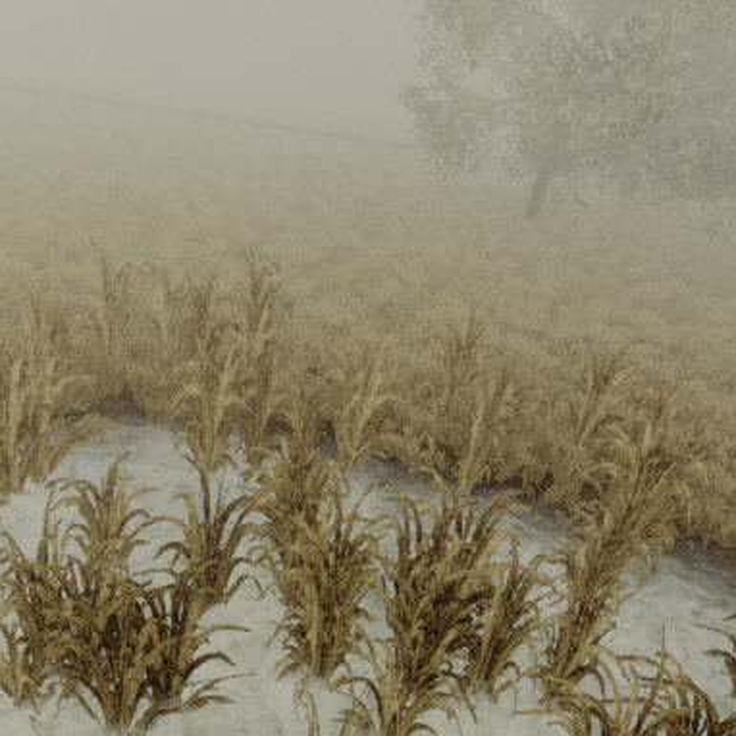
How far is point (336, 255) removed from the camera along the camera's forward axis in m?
13.9

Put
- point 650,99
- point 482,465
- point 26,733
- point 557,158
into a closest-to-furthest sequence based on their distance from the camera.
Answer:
point 26,733
point 482,465
point 650,99
point 557,158

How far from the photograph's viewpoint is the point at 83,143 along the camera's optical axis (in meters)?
20.6

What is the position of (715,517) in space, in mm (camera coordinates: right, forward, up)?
(3599, 6877, -1564)

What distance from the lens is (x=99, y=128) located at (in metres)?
23.9

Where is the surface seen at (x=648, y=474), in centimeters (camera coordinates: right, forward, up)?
(243, 571, -94)

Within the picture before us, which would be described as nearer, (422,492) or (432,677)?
(432,677)

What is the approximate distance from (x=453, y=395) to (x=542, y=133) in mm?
16131

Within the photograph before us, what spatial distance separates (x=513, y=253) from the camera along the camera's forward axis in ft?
53.1

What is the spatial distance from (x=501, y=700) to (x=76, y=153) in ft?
66.7

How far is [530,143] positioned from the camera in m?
22.2

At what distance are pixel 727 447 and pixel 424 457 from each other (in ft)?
13.2

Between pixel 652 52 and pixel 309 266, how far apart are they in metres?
8.53

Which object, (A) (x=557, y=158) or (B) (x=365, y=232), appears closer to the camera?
(B) (x=365, y=232)

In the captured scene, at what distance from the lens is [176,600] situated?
11.8 ft

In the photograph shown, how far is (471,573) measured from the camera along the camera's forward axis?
14.5 ft

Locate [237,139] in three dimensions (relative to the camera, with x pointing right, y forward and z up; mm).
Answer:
(-6210, 28490, 10736)

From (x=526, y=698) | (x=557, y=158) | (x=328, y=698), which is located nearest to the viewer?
(x=328, y=698)

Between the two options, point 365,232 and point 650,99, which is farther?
point 365,232

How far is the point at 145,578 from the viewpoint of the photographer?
5433 mm

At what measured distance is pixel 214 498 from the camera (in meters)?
6.39

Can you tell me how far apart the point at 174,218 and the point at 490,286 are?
770cm
